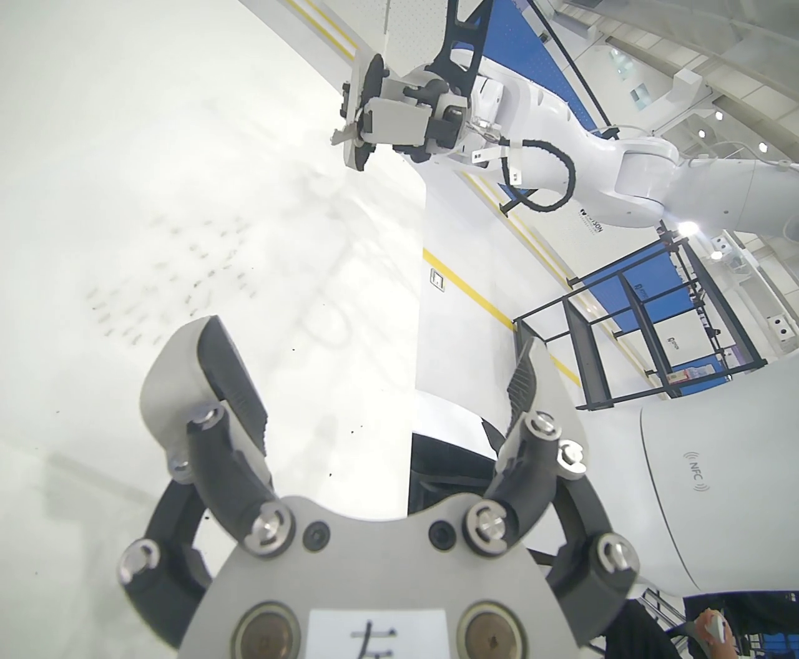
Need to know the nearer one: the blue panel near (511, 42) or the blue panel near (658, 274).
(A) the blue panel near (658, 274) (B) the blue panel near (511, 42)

(B)

